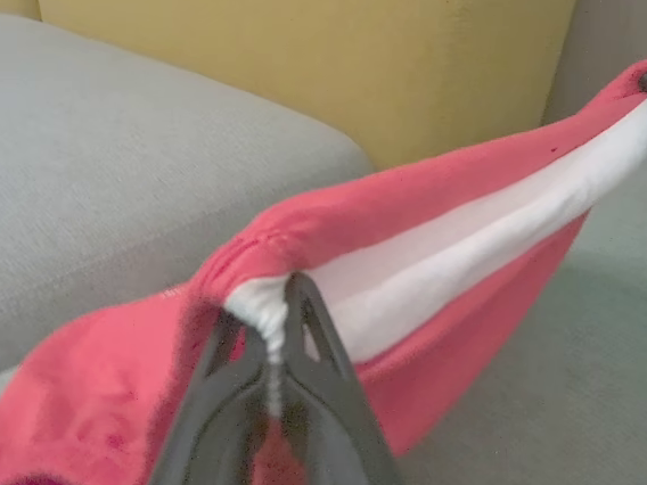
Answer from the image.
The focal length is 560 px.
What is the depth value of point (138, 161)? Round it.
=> approx. 53 cm
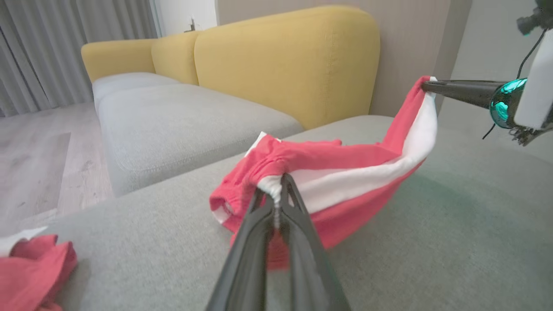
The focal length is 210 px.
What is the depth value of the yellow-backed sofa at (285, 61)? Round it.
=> approx. 75 cm
